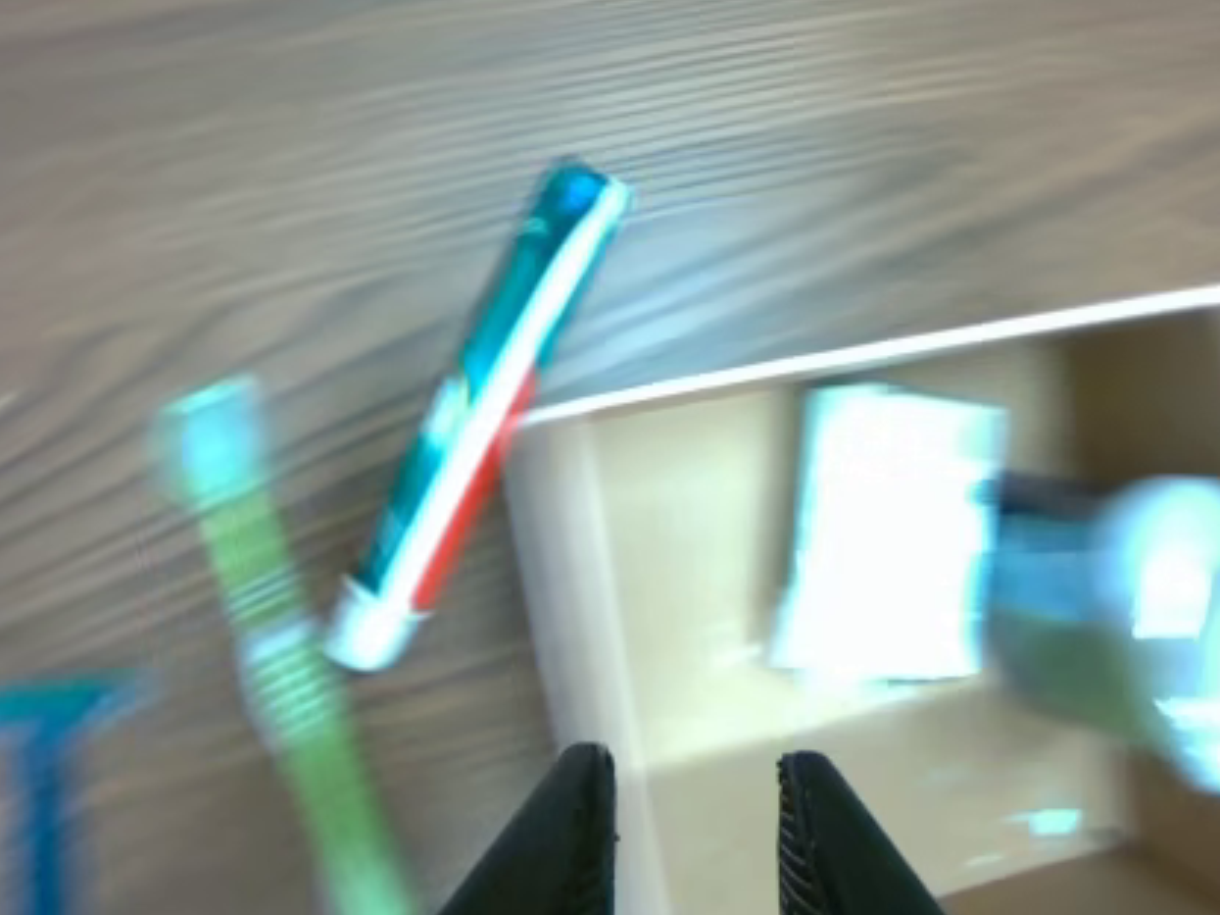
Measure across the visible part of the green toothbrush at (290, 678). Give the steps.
Actual size ≈ 2.5 cm
Edges: (246, 693), (330, 666)
Size in the image = √((330 − 246)² + (693 − 666)²) = 88 px
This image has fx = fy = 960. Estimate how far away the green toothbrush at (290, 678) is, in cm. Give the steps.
Distance from the camera = focal length × actual size / size in the image = 960 × 2.5 / 88 = 27.3 cm
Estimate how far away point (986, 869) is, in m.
0.330
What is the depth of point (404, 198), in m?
0.292
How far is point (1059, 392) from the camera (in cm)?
33.4
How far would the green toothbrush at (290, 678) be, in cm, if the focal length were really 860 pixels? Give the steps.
Distance from the camera = focal length × actual size / size in the image = 860 × 2.5 / 88 = 24.4 cm
